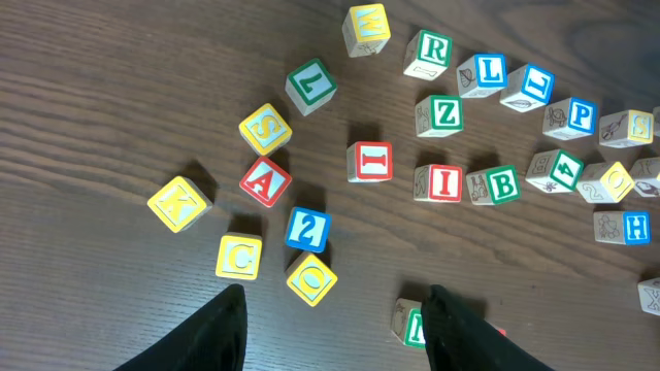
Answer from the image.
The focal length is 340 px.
Prompt: To move the block located at x=179, y=204 onto the spot where the red-bordered cube located at x=266, y=179 is, which way and how far in camera left/right, up/down and forward/back? I need it in cm.
Response: right 5.9; up 1.8; forward 1.3

Prompt: Seen in this image, does the yellow cube located at x=266, y=132 lie right or left of the gripper?
Response: left

Prompt: Moving the yellow cube located at x=266, y=132 toward the block located at x=179, y=204: up or down, as seen in the picture?
Response: down

